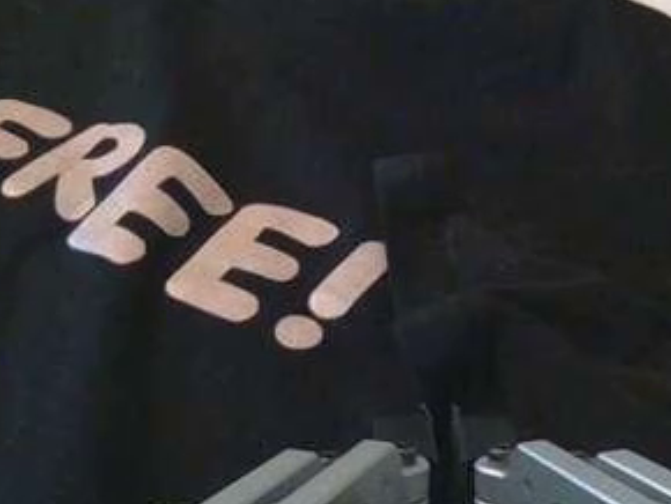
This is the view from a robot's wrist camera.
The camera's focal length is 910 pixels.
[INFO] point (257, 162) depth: 0.32 metres
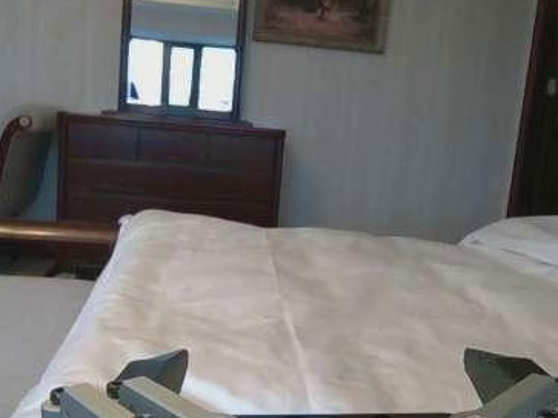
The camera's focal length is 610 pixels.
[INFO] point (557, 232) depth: 1.67 metres
